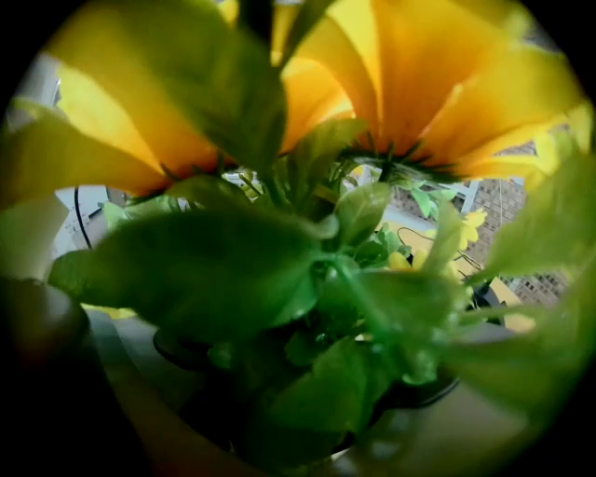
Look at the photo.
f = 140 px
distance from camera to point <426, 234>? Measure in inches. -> I'd say 17.0 in.
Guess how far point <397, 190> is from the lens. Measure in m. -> 1.490 m or so.
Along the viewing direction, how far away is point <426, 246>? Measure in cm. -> Looks like 34.3 cm.
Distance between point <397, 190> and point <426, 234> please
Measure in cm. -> 138.8 cm or so.
